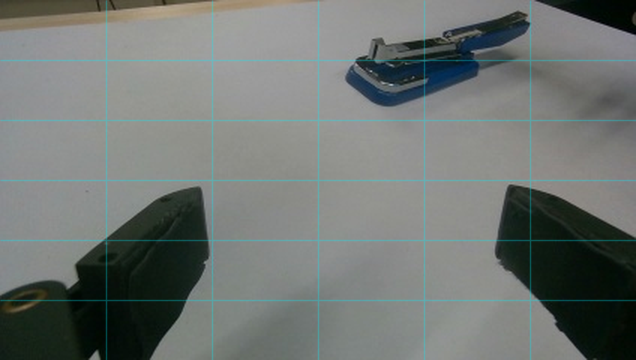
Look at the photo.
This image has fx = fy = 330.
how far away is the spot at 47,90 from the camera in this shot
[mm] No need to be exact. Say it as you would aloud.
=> Two hundred thirty-four millimetres.
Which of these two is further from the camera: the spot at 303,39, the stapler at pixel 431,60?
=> The spot at 303,39.
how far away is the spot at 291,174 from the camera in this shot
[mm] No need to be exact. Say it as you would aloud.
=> Two hundred millimetres.
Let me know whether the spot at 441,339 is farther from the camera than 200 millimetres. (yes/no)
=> No.
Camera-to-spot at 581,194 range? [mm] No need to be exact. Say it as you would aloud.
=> Two hundred fifteen millimetres.
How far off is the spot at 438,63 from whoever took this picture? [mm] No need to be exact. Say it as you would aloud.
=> Two hundred ninety-six millimetres.
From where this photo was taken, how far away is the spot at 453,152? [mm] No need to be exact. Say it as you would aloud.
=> Two hundred thirty-one millimetres.
